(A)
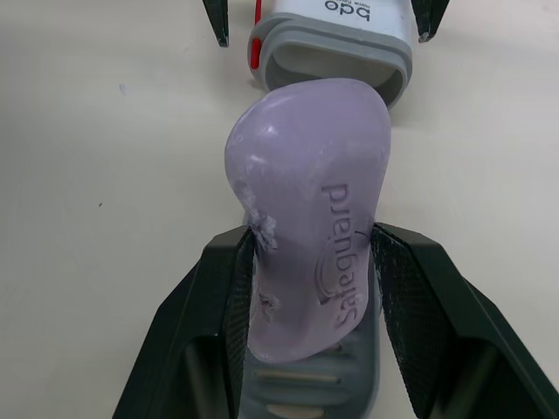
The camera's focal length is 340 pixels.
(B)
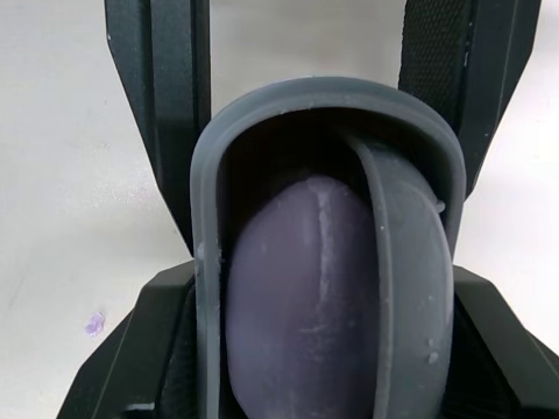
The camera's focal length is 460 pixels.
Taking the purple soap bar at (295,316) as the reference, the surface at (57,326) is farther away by 7.8 centimetres.
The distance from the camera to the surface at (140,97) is 7.5 centimetres.
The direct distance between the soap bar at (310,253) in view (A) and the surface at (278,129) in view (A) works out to 3.2 centimetres.
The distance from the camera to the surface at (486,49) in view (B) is 7.9 centimetres.
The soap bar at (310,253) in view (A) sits 8.7 centimetres from the camera.
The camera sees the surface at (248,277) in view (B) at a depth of 6.2 centimetres.
